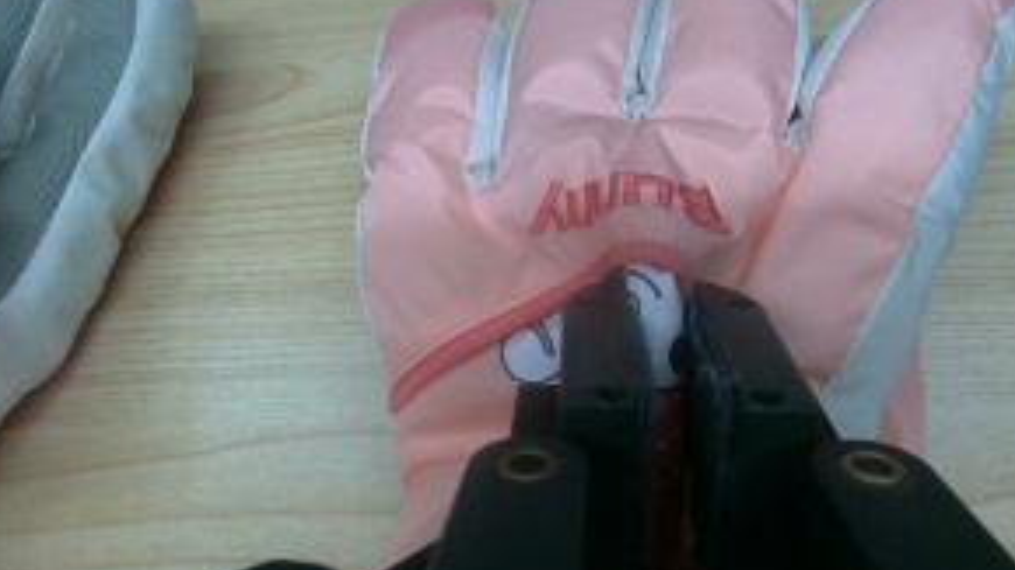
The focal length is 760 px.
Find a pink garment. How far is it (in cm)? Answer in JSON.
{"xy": [635, 131], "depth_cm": 10.8}
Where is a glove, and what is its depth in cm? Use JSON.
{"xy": [15, 96], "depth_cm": 15.7}
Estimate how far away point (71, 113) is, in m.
0.154
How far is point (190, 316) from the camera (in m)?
0.159
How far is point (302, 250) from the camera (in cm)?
16.5
